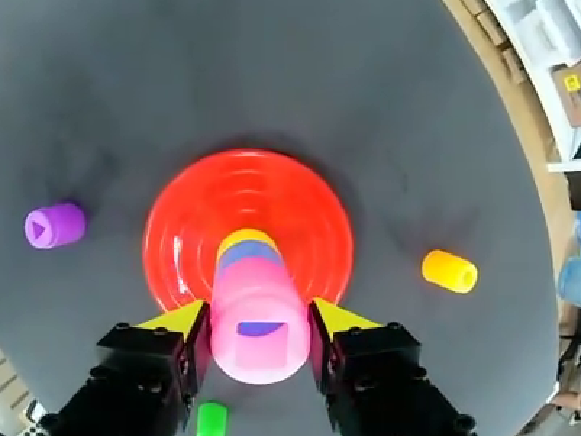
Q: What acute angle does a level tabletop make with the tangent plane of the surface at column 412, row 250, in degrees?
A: 0
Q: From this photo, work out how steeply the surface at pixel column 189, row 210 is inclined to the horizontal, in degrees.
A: 5
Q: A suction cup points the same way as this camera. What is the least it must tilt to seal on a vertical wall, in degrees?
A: 79
